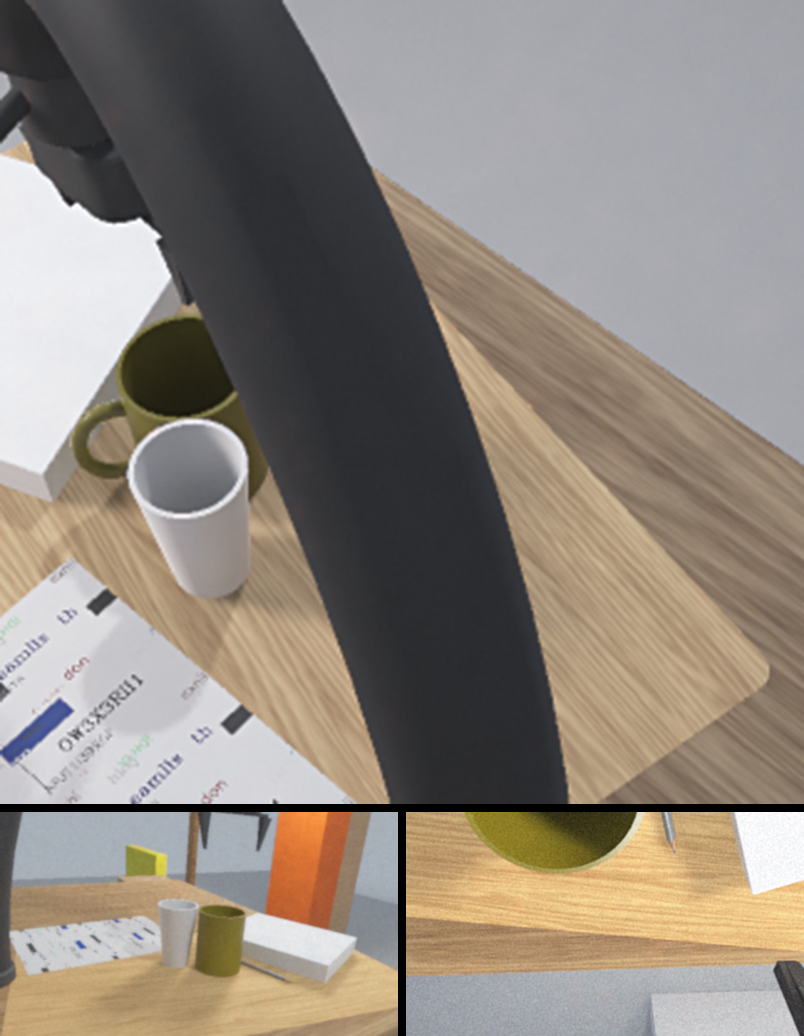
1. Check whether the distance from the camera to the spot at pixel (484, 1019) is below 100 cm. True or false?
False.
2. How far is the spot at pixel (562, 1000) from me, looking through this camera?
About 187.0 cm.
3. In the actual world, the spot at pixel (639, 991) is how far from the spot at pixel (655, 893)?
About 150.2 cm.
